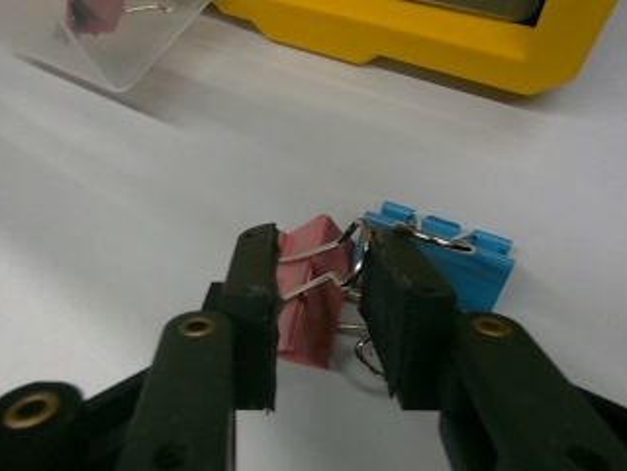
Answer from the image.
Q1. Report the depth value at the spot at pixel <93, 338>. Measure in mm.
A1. 142 mm

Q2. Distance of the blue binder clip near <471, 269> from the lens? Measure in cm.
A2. 11.9 cm

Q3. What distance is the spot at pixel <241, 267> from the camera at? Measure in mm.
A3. 84 mm

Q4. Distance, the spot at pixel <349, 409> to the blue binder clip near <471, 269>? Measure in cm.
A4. 5.2 cm

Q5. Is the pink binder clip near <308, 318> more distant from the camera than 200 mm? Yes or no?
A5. No

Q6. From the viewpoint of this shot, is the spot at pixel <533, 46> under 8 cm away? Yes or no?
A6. No

